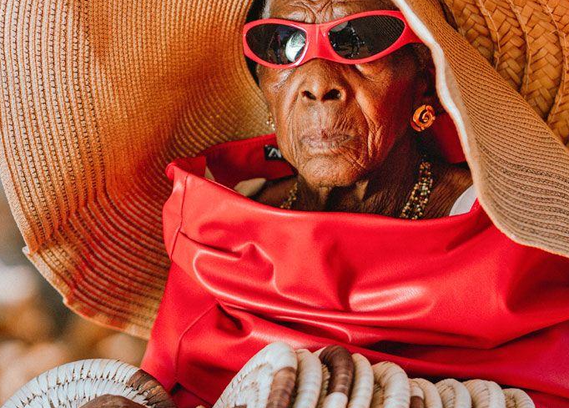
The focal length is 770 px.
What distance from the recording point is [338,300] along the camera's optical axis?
143 centimetres

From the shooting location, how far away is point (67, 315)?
3301 mm

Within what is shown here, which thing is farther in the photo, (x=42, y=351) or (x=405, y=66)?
(x=42, y=351)

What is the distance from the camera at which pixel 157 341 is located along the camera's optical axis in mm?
1643

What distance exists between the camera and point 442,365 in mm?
1374

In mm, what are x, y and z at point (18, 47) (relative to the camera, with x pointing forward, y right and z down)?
(1535, -537, -317)

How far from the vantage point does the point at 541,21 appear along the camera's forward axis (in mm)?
1595

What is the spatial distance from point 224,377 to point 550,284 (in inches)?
25.6

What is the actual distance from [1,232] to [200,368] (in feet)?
6.72

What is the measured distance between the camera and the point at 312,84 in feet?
4.99

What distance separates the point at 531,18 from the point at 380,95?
1.15 feet

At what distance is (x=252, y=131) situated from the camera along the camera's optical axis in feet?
6.58

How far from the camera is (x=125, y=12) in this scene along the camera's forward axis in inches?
64.4

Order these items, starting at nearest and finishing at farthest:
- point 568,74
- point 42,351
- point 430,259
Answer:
point 430,259, point 568,74, point 42,351

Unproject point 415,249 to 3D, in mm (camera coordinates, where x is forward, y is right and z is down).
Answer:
(1417, 240, 84)

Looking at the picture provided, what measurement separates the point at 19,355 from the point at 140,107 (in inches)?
74.1

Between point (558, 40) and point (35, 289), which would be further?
point (35, 289)

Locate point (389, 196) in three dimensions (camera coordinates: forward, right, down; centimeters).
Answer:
(167, 23, -2)

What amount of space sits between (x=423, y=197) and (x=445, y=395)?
0.56 m

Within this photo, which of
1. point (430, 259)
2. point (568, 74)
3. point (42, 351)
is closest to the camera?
point (430, 259)

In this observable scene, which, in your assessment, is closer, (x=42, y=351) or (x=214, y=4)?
(x=214, y=4)

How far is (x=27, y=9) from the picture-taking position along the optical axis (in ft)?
4.99

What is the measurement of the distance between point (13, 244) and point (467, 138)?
2.65 m
